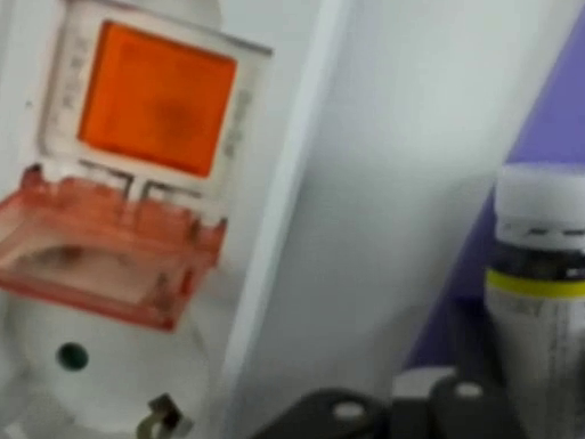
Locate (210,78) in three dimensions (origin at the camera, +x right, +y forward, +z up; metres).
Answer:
(-0.012, 0.135, 0.022)

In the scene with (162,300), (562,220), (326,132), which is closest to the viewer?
(162,300)

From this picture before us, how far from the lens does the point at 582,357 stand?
0.147 metres

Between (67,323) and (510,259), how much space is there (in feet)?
0.270

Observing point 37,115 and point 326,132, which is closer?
point 37,115

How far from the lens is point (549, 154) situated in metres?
0.165

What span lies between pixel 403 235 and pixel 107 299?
7.5 centimetres

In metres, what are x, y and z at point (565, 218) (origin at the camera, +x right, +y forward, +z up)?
(0.048, 0.144, 0.000)

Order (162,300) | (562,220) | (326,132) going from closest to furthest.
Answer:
(162,300) → (562,220) → (326,132)

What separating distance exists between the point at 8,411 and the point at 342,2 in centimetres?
9.0

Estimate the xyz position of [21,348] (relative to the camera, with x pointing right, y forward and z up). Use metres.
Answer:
(-0.049, 0.160, -0.024)

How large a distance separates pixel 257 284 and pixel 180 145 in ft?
0.084

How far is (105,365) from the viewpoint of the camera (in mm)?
161

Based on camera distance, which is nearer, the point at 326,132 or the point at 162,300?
the point at 162,300

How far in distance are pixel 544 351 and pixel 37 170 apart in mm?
91

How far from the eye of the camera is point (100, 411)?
0.528ft

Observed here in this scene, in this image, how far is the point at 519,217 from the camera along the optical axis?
14.7 centimetres

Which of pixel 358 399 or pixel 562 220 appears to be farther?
pixel 562 220

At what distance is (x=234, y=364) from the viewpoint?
144 millimetres

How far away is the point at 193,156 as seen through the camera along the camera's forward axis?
13.8 cm

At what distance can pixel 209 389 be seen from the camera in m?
0.144

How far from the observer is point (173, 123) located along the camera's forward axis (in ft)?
0.449

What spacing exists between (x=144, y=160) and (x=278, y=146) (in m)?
0.022
